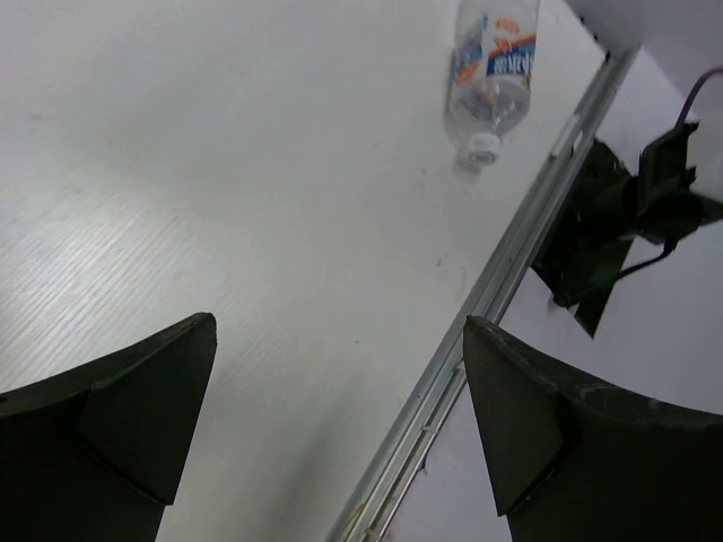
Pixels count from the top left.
Input: Does the bottle near x=495, y=38 lie on the left-hand or right-hand side of the gripper?
(A) left (B) right
Output: (B) right
Input: Quick check: fingertips to the bottle near x=495, y=38, along the approach axis, how far?
(A) 156 millimeters (B) 323 millimeters (C) 1396 millimeters (D) 672 millimeters
Output: (B) 323 millimeters
